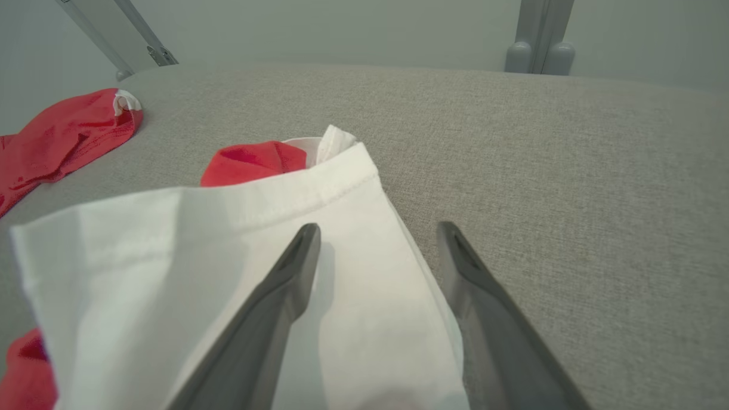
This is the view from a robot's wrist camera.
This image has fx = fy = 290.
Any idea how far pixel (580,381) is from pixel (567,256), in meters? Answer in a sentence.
The estimated distance from pixel (567,256) to pixel (580,381) is 0.058 m.

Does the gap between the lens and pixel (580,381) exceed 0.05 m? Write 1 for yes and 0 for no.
1

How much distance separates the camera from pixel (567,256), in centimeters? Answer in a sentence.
The distance from the camera to pixel (567,256) is 14.7 cm.

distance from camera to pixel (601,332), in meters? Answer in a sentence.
The estimated depth of pixel (601,332) from the camera is 0.125 m.

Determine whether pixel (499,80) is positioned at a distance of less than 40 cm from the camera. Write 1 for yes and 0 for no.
1

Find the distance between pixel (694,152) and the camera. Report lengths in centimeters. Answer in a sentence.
Seen from the camera, pixel (694,152) lies at a depth of 17.1 cm.

